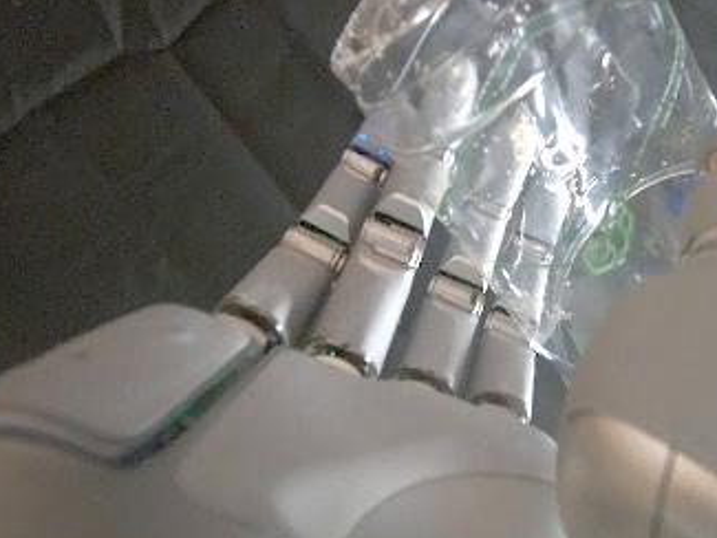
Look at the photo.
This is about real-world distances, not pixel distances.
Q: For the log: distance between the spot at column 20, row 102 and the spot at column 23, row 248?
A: 108 millimetres
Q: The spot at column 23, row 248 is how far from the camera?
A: 483 millimetres
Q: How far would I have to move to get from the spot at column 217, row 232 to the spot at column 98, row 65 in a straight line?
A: 148 millimetres
